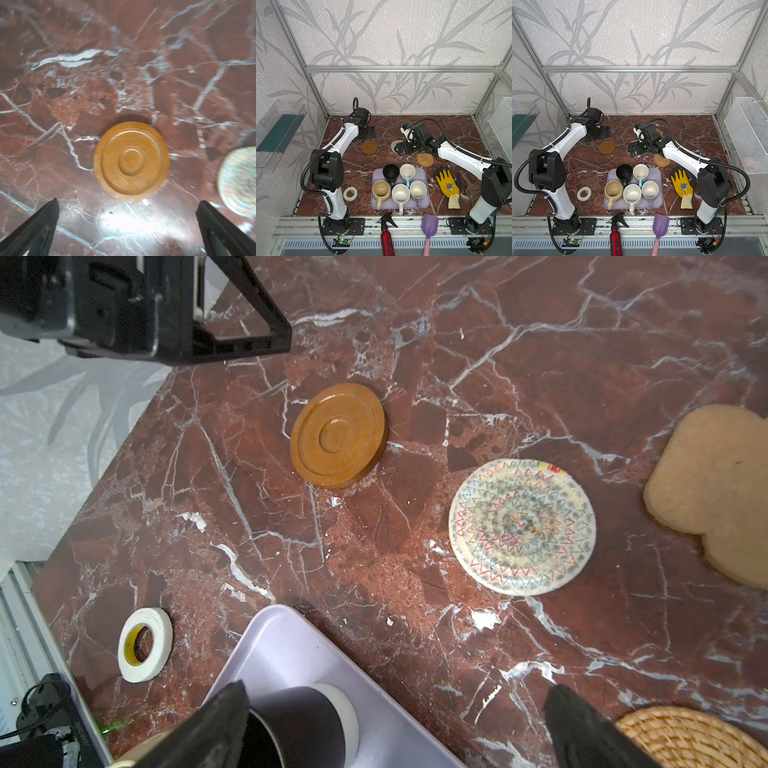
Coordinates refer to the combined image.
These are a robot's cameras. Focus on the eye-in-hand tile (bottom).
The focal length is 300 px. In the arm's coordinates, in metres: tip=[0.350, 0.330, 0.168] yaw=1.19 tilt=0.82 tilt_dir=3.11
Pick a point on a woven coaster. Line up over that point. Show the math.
Woven coaster: pixel (520, 527)
Where the gripper would land: (457, 652)
Gap right in the image ≈ 0.056 m
Gap up in the image ≈ 0.088 m
Image right, in the arm's axes = (cos(yaw), sin(yaw)) = (cos(1.19), sin(1.19)) = (0.372, 0.928)
Image up, in the arm's axes = (-sin(yaw), cos(yaw)) = (-0.928, 0.372)
Move = gap right × image right + gap up × image up = 0.056 × (0.372, 0.928) + 0.088 × (-0.928, 0.372) = (-0.061, 0.085) m
Target = tip + move = (0.350, 0.330) + (-0.061, 0.085) = (0.289, 0.415) m
Length of the move = √((-0.061)² + 0.085²) = 0.105 m
Lined up before moving (within 0.02 m)? 0.105 ≥ 0.02, so no
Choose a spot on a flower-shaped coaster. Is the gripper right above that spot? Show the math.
Flower-shaped coaster: pixel (744, 497)
Where the gripper would land: (457, 652)
Gap right in the image ≈ 0.192 m
Gap up in the image ≈ 0.093 m
Image right, in the arm's axes = (cos(yaw), sin(yaw)) = (cos(1.19), sin(1.19)) = (0.372, 0.928)
Image up, in the arm's axes = (-sin(yaw), cos(yaw)) = (-0.928, 0.372)
Move = gap right × image right + gap up × image up = 0.192 × (0.372, 0.928) + 0.093 × (-0.928, 0.372) = (-0.015, 0.213) m
Target = tip + move = (0.350, 0.330) + (-0.015, 0.213) = (0.335, 0.543) m
Length of the move = √((-0.015)² + 0.213²) = 0.214 m
Lined up (within 0.02 m)? 0.214 ≥ 0.02, so no
